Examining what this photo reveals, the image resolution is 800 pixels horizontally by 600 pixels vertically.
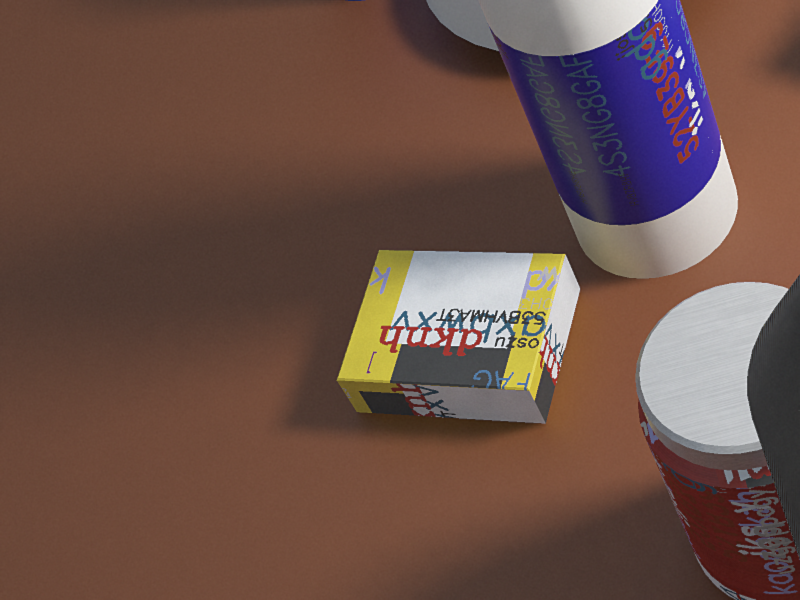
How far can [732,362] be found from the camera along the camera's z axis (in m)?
0.67

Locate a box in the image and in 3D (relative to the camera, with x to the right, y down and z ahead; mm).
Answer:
[461, 335], at (27, 16, 832)

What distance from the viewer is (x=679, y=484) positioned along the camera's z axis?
679 millimetres

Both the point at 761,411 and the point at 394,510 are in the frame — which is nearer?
the point at 761,411

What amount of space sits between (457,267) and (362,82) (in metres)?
0.17

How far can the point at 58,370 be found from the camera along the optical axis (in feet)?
3.08

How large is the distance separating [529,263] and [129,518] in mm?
218

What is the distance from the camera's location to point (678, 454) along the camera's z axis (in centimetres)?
66.5

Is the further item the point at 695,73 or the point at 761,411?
the point at 695,73

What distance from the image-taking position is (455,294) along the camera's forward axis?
2.778 feet

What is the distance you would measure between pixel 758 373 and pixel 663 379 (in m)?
0.15

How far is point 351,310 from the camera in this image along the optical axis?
89.9 centimetres

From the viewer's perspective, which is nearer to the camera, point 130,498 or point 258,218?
point 130,498

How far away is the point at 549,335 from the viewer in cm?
82.5

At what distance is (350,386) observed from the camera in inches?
33.18

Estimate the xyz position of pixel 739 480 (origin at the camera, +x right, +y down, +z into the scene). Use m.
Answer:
(0.118, 0.063, 0.658)

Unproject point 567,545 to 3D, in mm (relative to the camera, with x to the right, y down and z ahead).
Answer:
(70, 102, 786)

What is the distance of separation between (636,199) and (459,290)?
9.3 centimetres
